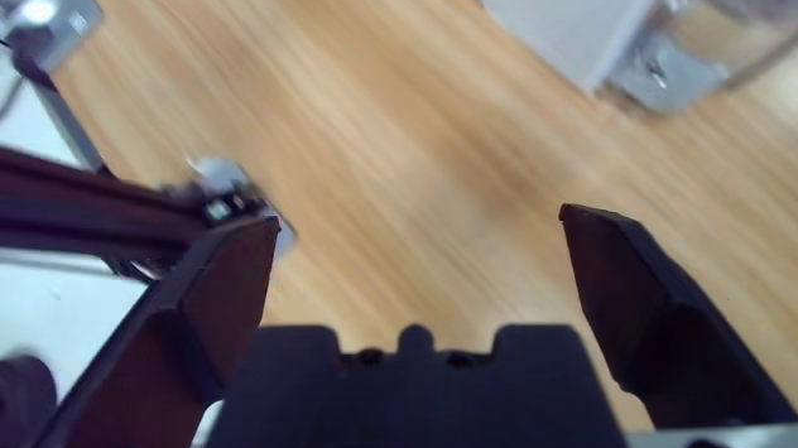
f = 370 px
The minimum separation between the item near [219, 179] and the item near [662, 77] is 0.288 m.
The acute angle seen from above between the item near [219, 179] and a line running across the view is 40 degrees.
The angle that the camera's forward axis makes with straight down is 15 degrees.
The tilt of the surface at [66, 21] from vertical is 84 degrees.
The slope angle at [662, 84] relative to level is 90 degrees.
